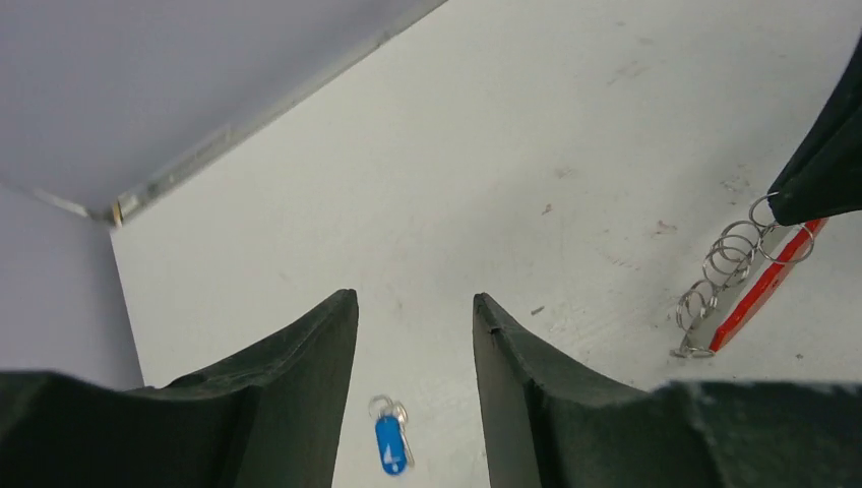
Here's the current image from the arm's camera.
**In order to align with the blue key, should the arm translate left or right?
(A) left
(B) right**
(A)

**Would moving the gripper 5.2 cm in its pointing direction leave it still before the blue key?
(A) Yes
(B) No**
(B)

